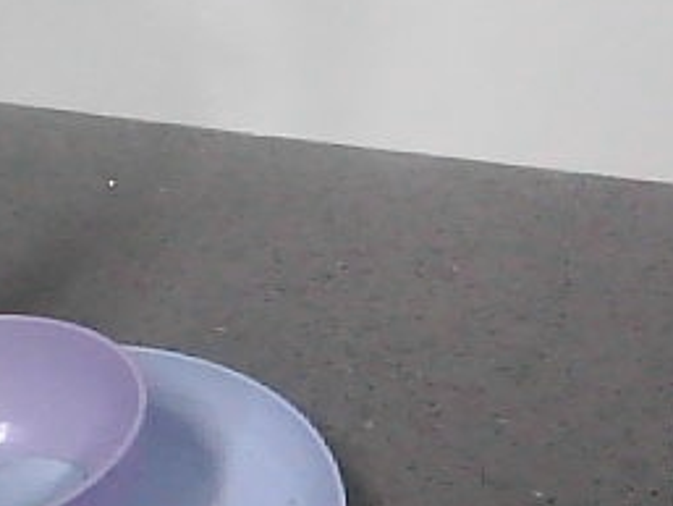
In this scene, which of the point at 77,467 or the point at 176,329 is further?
the point at 176,329

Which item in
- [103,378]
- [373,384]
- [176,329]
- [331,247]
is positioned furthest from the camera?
[331,247]

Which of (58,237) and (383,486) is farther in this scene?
(58,237)

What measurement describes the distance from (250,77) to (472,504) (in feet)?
1.221

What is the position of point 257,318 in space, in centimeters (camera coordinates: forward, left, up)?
(62.4, 3.8, -3.2)

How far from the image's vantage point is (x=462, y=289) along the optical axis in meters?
0.645

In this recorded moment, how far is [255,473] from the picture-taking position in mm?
502

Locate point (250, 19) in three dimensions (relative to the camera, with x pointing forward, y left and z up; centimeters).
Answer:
(77.8, 5.0, 13.7)

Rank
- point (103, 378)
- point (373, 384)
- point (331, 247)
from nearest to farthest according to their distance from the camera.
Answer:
point (103, 378), point (373, 384), point (331, 247)

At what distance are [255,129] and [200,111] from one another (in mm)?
36

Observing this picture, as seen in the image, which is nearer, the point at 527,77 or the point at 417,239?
the point at 417,239

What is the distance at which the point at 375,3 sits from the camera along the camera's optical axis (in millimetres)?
750

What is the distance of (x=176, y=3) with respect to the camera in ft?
2.584

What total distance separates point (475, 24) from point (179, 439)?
1.078 feet

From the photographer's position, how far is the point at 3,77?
84.9 centimetres

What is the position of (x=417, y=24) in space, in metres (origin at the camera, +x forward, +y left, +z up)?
(0.748, -0.046, 0.130)

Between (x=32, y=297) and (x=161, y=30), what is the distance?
0.734 feet

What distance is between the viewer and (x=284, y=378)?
1.903ft

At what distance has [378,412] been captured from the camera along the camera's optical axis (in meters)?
0.557

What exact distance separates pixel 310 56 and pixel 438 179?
0.107 m

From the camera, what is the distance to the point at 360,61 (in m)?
0.769

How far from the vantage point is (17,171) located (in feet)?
2.523

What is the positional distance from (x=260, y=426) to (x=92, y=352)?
71 mm
